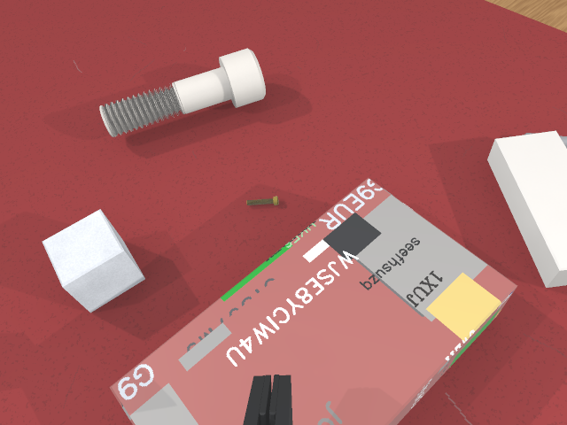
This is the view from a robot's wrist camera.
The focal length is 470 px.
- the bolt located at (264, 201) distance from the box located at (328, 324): 88 mm
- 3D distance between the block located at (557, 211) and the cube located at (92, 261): 205 mm
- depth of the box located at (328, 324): 174 mm
